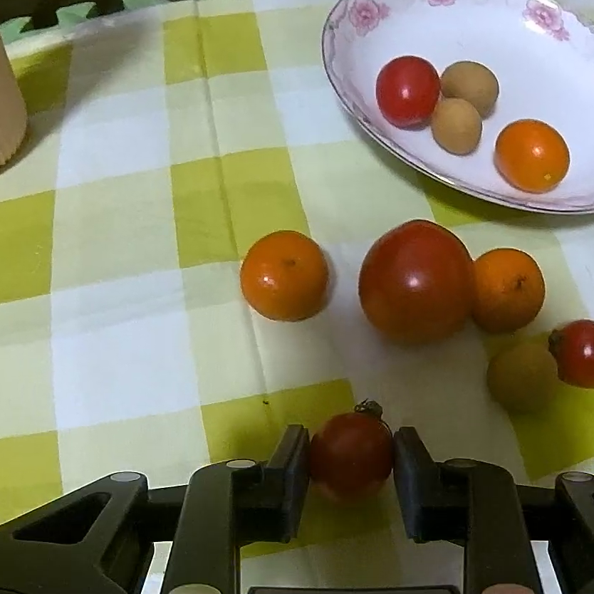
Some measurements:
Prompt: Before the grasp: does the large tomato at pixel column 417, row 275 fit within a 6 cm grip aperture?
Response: yes

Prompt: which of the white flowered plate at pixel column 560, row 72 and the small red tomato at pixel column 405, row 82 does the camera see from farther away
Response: the white flowered plate

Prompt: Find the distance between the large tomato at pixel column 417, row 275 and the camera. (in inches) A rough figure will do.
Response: 7 in

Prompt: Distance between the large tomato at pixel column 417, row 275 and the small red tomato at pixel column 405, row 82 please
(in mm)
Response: 101 mm

